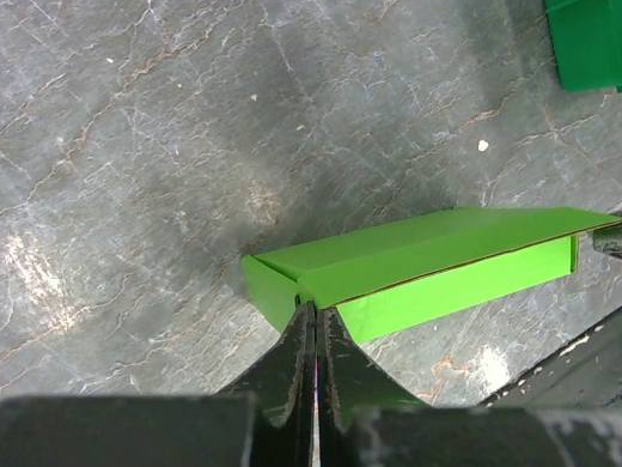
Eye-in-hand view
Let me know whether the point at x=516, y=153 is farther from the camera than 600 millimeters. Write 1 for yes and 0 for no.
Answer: 0
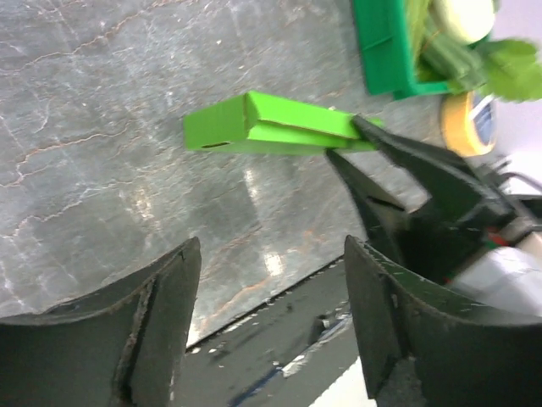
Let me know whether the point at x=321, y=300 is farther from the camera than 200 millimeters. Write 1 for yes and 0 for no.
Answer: 1
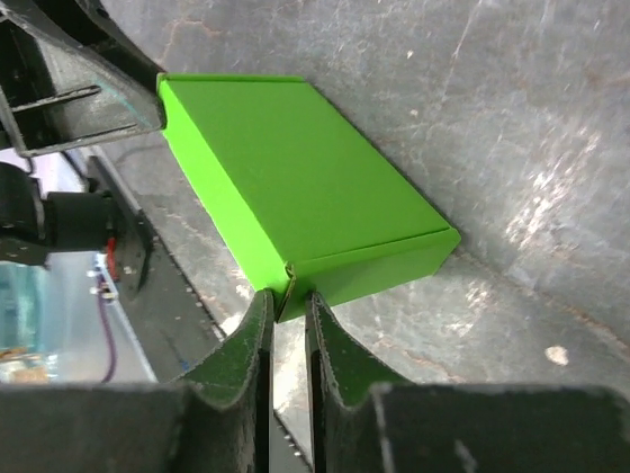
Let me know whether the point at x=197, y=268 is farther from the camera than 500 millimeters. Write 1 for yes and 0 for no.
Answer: 0
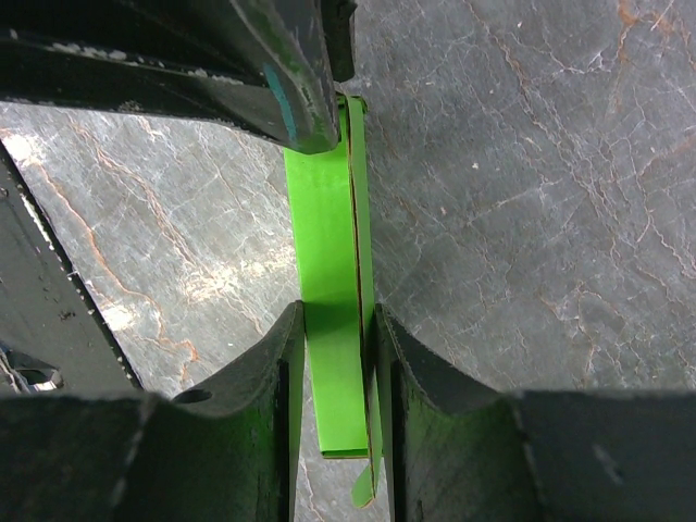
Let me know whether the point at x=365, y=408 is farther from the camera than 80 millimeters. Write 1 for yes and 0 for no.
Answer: 1
